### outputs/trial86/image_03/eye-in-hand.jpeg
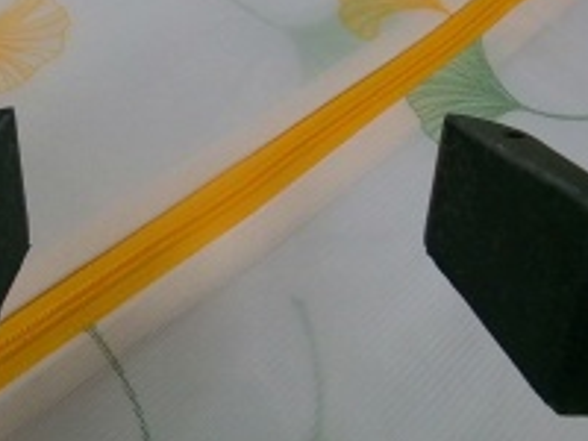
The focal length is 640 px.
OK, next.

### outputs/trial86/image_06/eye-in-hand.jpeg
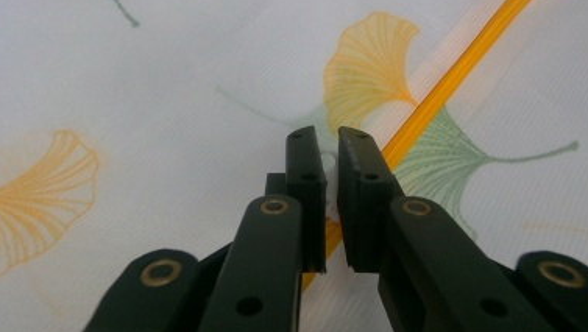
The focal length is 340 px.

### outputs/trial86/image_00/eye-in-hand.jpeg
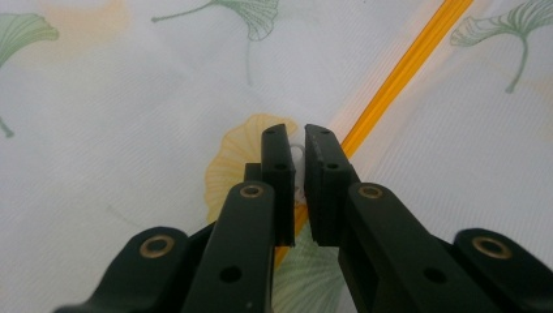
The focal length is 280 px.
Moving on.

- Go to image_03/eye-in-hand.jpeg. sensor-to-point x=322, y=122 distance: 0.17 m
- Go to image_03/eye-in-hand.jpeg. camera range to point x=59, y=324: 0.13 m
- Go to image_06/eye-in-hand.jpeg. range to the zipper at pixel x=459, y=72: 0.12 m
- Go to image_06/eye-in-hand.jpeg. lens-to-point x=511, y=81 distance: 0.12 m
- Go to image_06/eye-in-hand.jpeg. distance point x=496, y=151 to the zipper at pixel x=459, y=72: 0.03 m
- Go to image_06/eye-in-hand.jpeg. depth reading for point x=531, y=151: 0.11 m
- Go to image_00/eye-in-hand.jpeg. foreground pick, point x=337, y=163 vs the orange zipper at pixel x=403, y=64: point x=337, y=163
